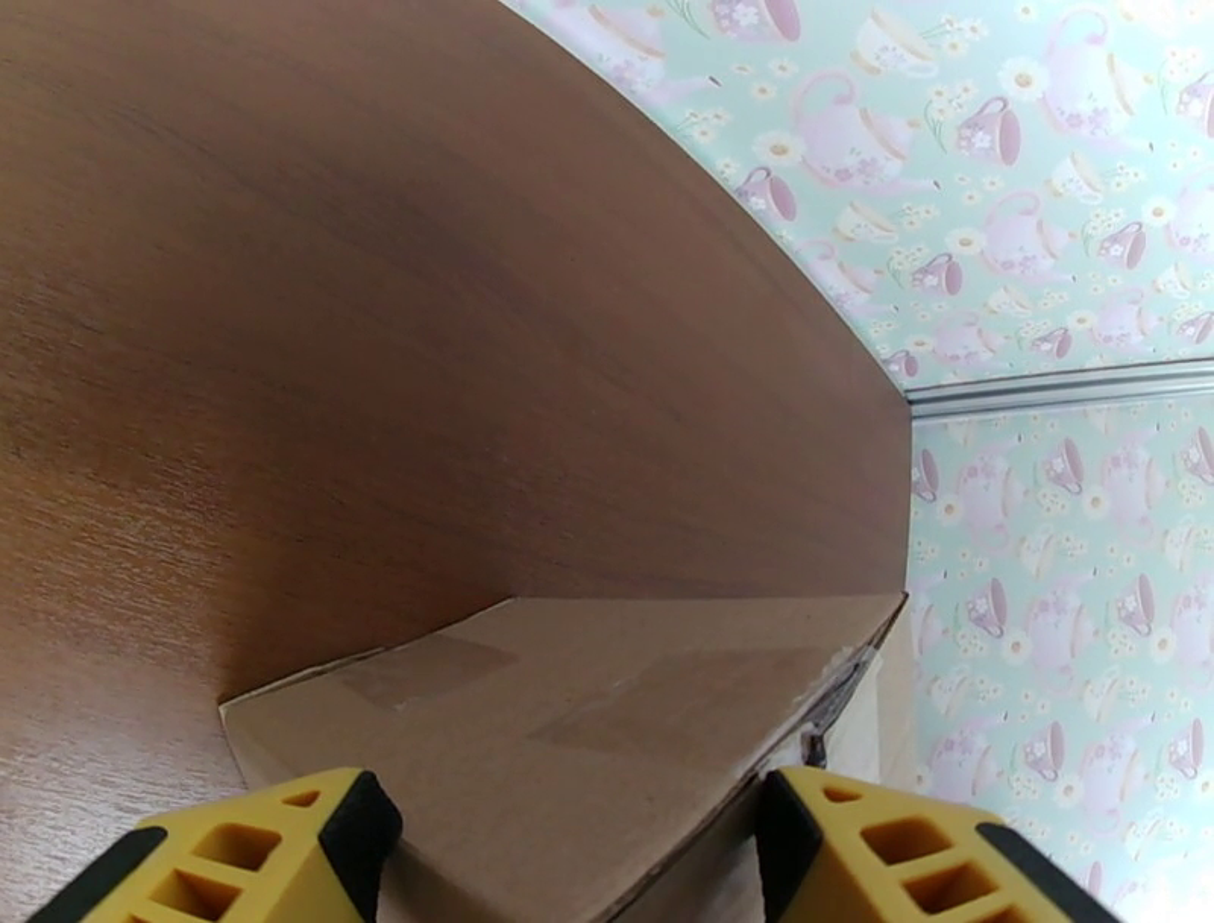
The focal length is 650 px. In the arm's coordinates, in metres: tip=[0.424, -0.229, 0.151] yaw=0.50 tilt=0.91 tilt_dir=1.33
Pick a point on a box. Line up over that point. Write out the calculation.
Box: pixel (571, 752)
Spot straight below the gripper: (590, 792)
Gap right in the image: about 0.011 m, after correcting for the viewing angle (in raw pixels, the point is left of the landing spot)
Gap up in the image: about 0.001 m
Image right, in the arm's axes = (cos(yaw), sin(yaw)) = (cos(0.50), sin(0.50)) = (0.878, 0.479)
Image up, in the arm's axes = (-sin(yaw), cos(yaw)) = (-0.479, 0.878)
Move = gap right * image right + gap up * image up = 0.011 * (0.878, 0.479) + 0.001 * (-0.479, 0.878) = (0.009, 0.006) m
Target = tip + move = (0.424, -0.229) + (0.009, 0.006) = (0.433, -0.223) m
Length of the move = sqrt(0.009^2 + 0.006^2) = 0.011 m
Lined up before the move (within 0.02 m)? 0.011 < 0.02, so yes
